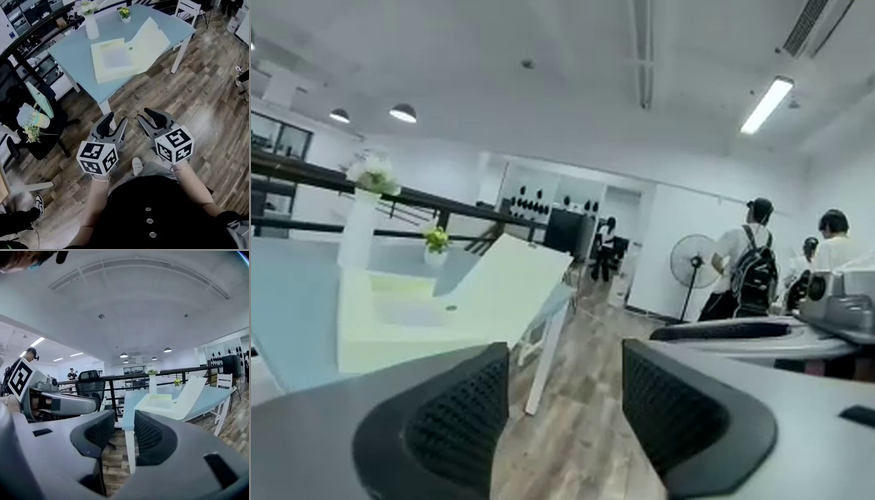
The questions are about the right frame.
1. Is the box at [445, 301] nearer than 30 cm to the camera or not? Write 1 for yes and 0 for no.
0
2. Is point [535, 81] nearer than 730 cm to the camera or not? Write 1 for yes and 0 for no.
1
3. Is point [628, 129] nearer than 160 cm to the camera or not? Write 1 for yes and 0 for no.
0
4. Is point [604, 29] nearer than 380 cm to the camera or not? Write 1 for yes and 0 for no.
1
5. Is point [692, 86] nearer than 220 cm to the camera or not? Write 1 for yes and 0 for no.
0
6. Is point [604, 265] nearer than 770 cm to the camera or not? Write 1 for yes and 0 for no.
1
